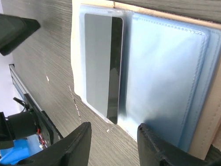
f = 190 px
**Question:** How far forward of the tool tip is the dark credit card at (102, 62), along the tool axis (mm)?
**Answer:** In the pointing direction, the distance still to close between the jaws and the dark credit card at (102, 62) is 43 millimetres.

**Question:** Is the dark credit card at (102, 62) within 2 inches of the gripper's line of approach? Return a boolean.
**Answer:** True

